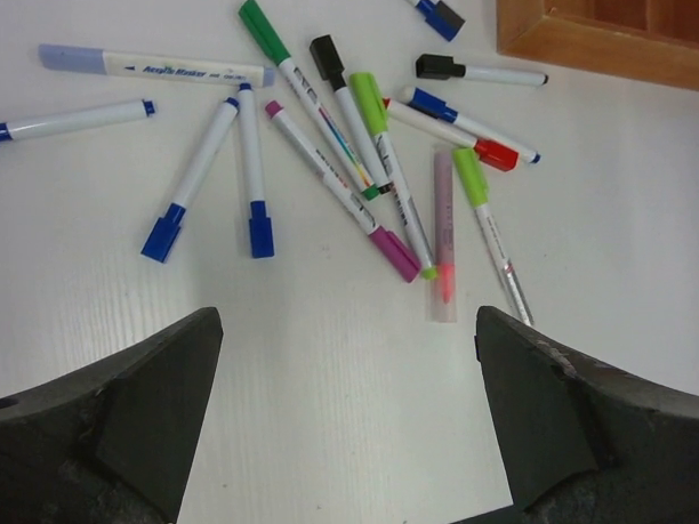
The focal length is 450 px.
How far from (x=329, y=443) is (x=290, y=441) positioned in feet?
0.08

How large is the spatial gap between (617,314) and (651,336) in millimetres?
39

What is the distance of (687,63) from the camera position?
0.33 meters

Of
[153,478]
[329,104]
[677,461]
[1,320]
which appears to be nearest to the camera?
[677,461]

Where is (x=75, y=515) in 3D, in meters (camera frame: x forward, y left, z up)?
(0.073, 0.045, -0.042)

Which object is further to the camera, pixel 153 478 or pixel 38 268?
pixel 38 268

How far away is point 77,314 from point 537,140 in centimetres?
32.1

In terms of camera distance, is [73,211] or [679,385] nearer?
[73,211]

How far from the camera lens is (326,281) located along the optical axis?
0.28 metres

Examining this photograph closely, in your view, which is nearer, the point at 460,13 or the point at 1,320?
the point at 1,320

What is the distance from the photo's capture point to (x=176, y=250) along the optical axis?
253 millimetres

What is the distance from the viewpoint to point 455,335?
0.30m

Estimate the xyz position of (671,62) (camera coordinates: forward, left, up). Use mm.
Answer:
(327, -240, 149)

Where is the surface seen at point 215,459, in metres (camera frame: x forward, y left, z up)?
(0.255, 0.077, -0.113)

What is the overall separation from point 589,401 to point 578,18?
291mm

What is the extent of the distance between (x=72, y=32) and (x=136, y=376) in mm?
238

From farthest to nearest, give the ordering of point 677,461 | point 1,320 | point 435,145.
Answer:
point 435,145, point 1,320, point 677,461

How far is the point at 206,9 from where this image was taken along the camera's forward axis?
263mm

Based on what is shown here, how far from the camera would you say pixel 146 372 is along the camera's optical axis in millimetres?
96

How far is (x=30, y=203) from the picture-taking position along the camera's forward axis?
0.766ft

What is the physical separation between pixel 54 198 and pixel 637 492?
10.73 inches

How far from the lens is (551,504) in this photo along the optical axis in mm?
94

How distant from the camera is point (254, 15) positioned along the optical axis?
260mm
